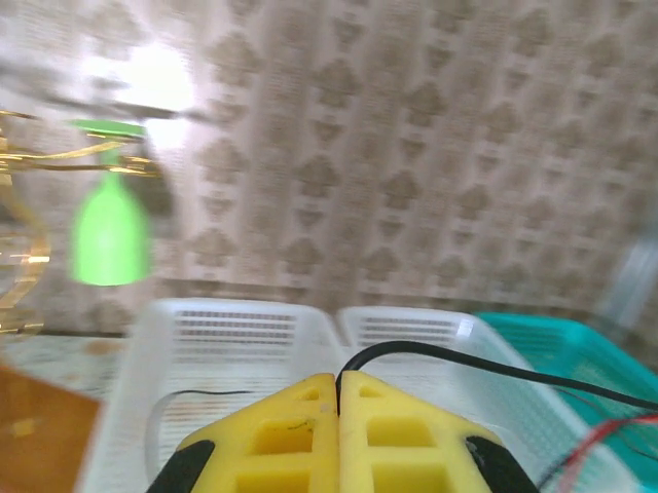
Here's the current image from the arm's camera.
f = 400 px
the point at (332,362) depth value: 0.529 meters
3D distance between the point at (548,348) and the point at (269,452): 0.845 meters
distance from camera to the point at (159,289): 0.621 meters
range to the point at (501,54): 0.602 meters
the point at (269,452) distance from lens: 0.074 meters
which farther the point at (511,275) or the point at (70,351): the point at (511,275)
depth reading for the point at (548,348): 0.780 meters
the point at (70,351) ↔ the point at (332,362) distance: 0.376 meters
